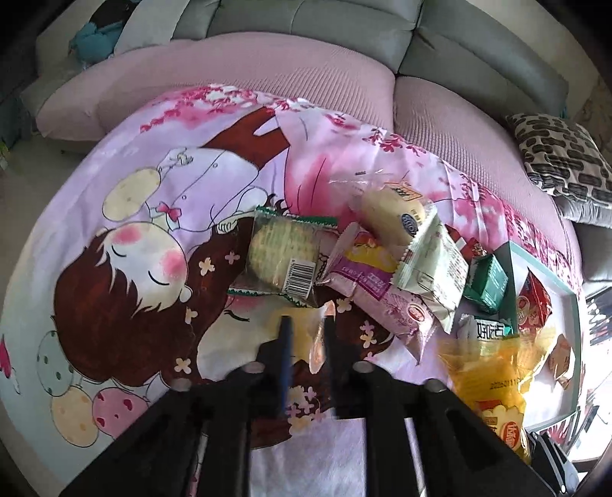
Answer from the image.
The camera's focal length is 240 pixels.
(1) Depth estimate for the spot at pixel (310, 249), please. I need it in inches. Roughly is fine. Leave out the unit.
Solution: 7
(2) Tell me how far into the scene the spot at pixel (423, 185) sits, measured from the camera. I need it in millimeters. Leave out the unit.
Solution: 245
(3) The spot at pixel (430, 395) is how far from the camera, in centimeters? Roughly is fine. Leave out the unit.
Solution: 6
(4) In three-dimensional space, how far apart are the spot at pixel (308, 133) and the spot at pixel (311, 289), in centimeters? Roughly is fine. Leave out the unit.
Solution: 19
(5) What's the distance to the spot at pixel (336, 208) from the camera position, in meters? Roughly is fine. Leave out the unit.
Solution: 0.21
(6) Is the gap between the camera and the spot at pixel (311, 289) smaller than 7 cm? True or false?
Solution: false
